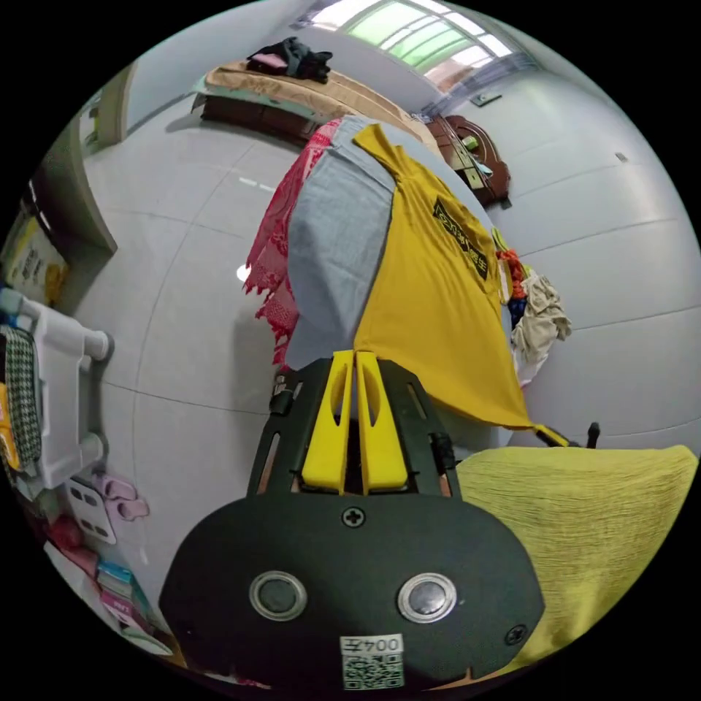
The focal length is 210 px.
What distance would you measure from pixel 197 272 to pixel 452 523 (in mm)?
1165

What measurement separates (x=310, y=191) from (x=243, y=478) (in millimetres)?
1105

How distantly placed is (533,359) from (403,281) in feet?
2.414

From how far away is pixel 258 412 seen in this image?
0.897m

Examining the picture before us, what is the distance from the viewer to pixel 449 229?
473mm

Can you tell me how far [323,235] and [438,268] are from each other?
26.4cm

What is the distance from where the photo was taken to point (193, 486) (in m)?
0.668

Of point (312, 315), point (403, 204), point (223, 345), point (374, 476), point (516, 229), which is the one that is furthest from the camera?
point (516, 229)

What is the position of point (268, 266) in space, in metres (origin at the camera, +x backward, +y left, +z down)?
(-0.374, 0.173, -0.186)

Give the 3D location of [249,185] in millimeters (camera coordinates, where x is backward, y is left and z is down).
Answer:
(-920, 651, -1075)

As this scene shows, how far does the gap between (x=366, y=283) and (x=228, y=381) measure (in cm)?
83.5

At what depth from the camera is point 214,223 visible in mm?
817

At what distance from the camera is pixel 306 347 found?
0.321 meters

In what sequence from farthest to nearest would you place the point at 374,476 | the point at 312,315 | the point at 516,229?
the point at 516,229 → the point at 312,315 → the point at 374,476

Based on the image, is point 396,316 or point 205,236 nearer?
point 396,316

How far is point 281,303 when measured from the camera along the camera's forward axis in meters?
0.350

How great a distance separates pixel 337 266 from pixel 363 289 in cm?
4.7

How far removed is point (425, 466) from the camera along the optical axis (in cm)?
6.4

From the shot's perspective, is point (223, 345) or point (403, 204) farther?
point (223, 345)

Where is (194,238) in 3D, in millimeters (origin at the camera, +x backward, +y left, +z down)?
(-761, 814, -612)

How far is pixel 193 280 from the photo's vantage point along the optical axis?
2.516 ft

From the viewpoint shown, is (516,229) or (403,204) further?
(516,229)

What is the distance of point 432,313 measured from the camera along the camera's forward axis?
35.1 centimetres
